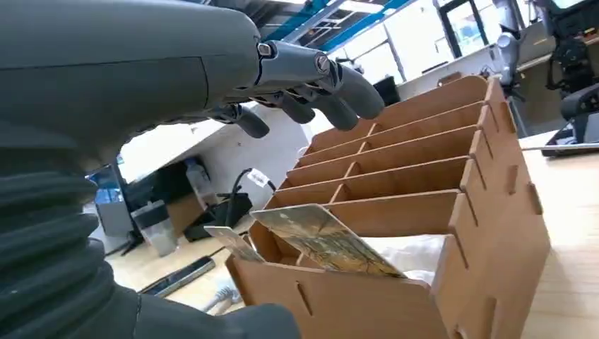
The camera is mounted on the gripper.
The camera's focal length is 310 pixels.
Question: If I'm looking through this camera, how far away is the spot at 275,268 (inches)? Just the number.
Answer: 8.7

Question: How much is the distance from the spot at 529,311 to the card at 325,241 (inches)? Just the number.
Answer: 6.0

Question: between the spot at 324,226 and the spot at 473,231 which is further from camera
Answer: spot at 473,231

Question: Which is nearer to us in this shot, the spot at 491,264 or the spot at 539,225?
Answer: spot at 491,264

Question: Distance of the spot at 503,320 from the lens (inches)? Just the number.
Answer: 6.5

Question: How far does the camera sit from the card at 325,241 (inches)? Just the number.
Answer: 5.7

